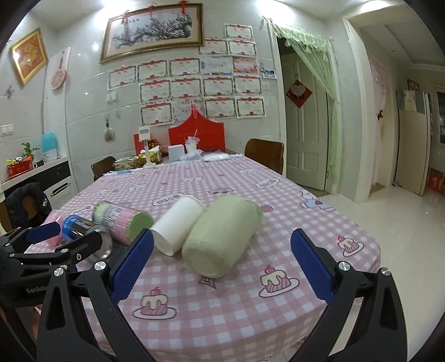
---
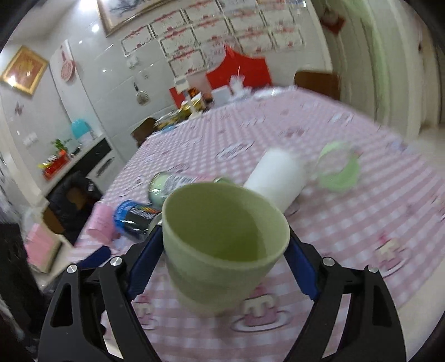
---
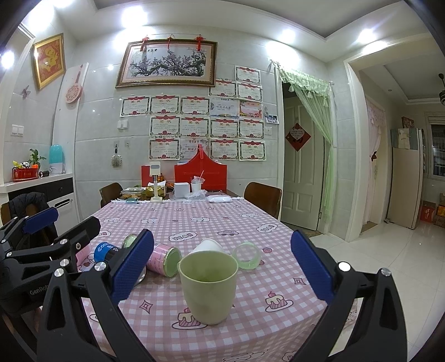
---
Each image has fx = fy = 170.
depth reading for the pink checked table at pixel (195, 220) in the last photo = 687 mm
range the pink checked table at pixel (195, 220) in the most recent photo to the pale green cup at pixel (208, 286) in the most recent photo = 524 mm
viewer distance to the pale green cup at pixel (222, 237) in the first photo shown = 191 mm
